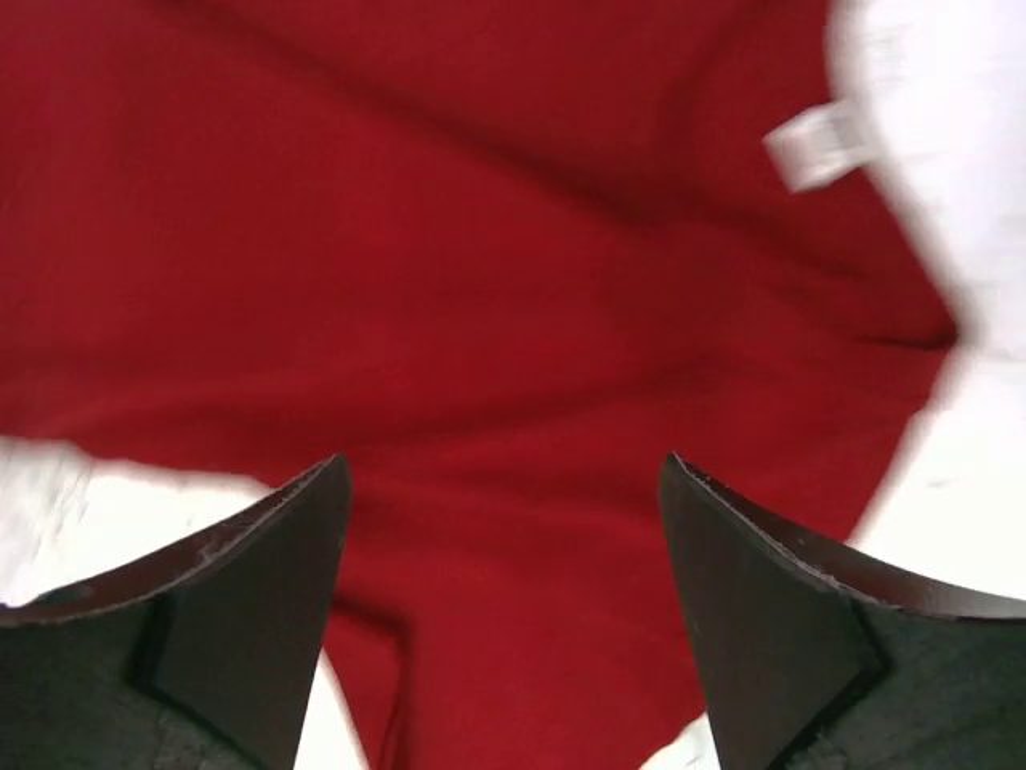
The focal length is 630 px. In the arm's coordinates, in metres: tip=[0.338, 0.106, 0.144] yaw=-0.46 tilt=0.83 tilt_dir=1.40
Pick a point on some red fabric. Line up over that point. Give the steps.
Red fabric: pixel (486, 249)
Where the gripper would land: (593, 411)
Gap right in the image ≈ -0.048 m
Gap up in the image ≈ 0.071 m
Image right, in the arm's axes = (cos(yaw), sin(yaw)) = (cos(-0.46), sin(-0.46)) = (0.896, -0.444)
Image up, in the arm's axes = (-sin(yaw), cos(yaw)) = (0.444, 0.896)
Move = gap right × image right + gap up × image up = -0.048 × (0.896, -0.444) + 0.071 × (0.444, 0.896) = (-0.011, 0.085) m
New position = tip + move = (0.338, 0.106) + (-0.011, 0.085) = (0.327, 0.191) m
Length of the move = √((-0.011)² + 0.085²) = 0.086 m
Already lined up (within 0.02 m)? 0.086 ≥ 0.02, so no
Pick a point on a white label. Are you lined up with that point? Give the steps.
White label: pixel (821, 145)
Where the gripper would land: (593, 411)
Gap right in the image ≈ 0.088 m
Gap up in the image ≈ 0.105 m
Image right, in the arm's axes = (cos(yaw), sin(yaw)) = (cos(-0.46), sin(-0.46)) = (0.896, -0.444)
Image up, in the arm's axes = (-sin(yaw), cos(yaw)) = (0.444, 0.896)
Move = gap right × image right + gap up × image up = 0.088 × (0.896, -0.444) + 0.105 × (0.444, 0.896) = (0.125, 0.055) m
New position = tip + move = (0.338, 0.106) + (0.125, 0.055) = (0.463, 0.161) m
Length of the move = √(0.125² + 0.055²) = 0.137 m
Lined up (within 0.02 m)? 0.137 ≥ 0.02, so no
